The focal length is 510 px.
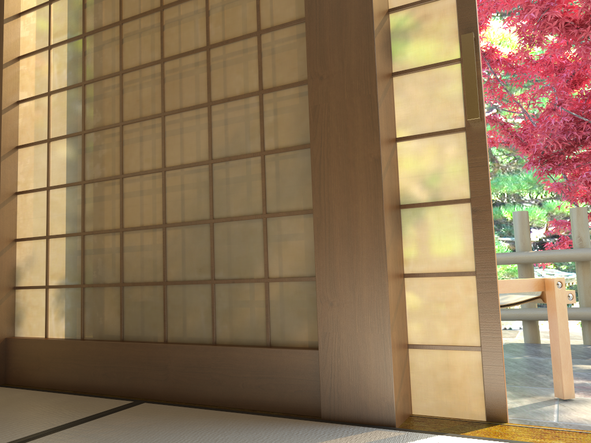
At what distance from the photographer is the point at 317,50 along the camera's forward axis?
1845 mm

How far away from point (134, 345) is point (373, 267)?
1.15 m

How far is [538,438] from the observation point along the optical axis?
149cm

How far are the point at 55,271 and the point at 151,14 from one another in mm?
1328

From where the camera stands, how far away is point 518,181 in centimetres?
734

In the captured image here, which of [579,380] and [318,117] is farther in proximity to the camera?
[579,380]

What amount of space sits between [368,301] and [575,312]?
2.75 metres

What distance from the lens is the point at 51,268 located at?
256 cm

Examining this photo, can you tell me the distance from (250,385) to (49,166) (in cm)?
157

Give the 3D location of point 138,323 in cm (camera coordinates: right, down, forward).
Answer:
(-69, 45, 227)

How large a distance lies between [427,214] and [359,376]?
0.61 meters

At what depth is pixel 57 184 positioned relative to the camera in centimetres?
258

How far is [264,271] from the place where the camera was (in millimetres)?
1991

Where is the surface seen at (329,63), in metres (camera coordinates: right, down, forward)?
(0.12, -0.56, 1.82)

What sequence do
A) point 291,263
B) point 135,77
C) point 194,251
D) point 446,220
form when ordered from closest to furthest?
1. point 446,220
2. point 291,263
3. point 194,251
4. point 135,77

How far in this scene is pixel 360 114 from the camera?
1750 millimetres

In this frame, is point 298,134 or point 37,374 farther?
point 37,374

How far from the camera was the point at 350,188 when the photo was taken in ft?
5.74

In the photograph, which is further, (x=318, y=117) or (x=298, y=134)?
(x=298, y=134)

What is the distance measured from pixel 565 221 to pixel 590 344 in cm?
155

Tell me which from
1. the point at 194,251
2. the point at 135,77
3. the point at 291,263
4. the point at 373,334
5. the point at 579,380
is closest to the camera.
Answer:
the point at 373,334

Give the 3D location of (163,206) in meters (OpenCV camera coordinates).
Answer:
(-0.58, -0.07, 2.24)

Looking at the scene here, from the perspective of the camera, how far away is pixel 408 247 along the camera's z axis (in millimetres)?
1846
